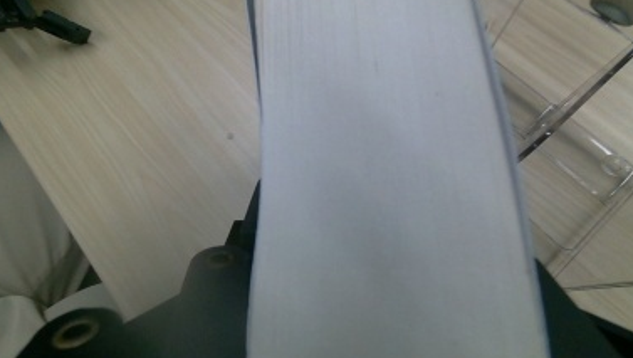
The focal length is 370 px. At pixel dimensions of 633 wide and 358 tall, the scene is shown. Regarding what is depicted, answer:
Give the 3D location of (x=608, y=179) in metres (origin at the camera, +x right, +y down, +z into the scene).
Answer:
(0.238, 0.000, 0.299)

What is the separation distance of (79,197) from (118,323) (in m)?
0.29

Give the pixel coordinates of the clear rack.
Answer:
[575,105]

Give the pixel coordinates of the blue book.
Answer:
[383,187]

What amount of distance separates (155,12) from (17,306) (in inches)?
13.45

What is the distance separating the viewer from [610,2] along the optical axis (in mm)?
368

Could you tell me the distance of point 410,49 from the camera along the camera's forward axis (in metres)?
0.08

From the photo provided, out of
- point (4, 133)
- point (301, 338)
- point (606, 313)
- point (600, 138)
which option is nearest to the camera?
point (301, 338)

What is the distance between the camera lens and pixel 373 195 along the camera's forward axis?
0.07 m

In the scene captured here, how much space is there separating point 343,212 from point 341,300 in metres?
0.02

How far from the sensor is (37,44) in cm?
36.4

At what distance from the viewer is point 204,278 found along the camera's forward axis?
0.07 m

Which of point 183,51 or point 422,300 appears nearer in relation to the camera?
point 422,300

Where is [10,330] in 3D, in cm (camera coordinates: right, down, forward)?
(-30.9, 15.3, 36.1)

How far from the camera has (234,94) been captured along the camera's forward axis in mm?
335

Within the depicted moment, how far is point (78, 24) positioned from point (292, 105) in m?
0.37

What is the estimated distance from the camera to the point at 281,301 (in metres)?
0.07

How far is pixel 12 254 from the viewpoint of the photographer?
0.39m

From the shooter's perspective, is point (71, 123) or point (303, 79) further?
point (71, 123)
